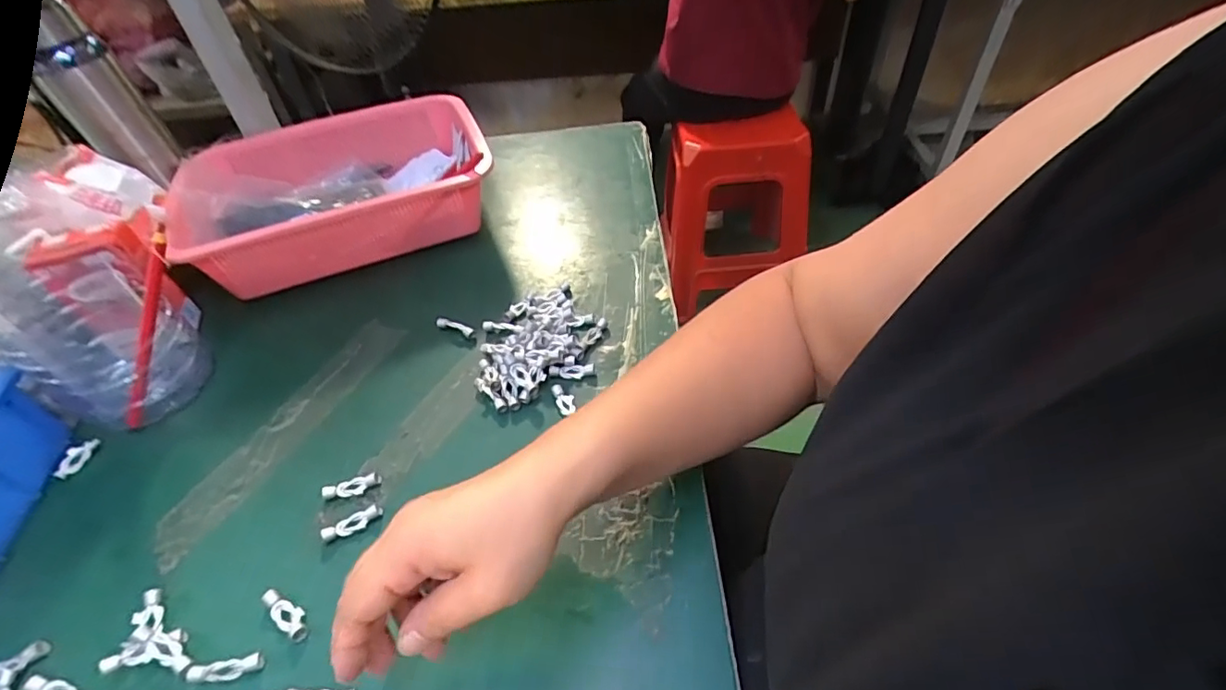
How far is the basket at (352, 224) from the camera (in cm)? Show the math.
Endpoints: (166, 245), (492, 154)
Physical span ~ 35.1 cm
Span in pixels = sqrt((492 - 166)**2 + (245 - 154)**2) = 338 px
Focal length ~ 550 px
Distance = focal length * physical span / span in pixels = 550 * 35.1 / 338 = 57.1 cm
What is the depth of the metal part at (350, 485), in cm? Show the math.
Endpoints: (321, 497), (380, 480)
Physical span ~ 4.2 cm
Span in pixels = sqrt((380 - 321)**2 + (497 - 480)**2) = 61 px
Distance = focal length * physical span / span in pixels = 550 * 4.2 / 61 = 37.9 cm
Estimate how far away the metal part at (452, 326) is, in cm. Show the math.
Endpoints: (435, 320), (474, 335)
Physical span ~ 3.6 cm
Span in pixels = sqrt((474 - 435)**2 + (335 - 320)**2) = 42 px
Distance = focal length * physical span / span in pixels = 550 * 3.6 / 42 = 47.1 cm
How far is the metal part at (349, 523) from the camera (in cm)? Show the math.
Endpoints: (321, 540), (382, 510)
Physical span ~ 4.5 cm
Span in pixels = sqrt((382 - 321)**2 + (540 - 510)**2) = 68 px
Distance = focal length * physical span / span in pixels = 550 * 4.5 / 68 = 36.4 cm
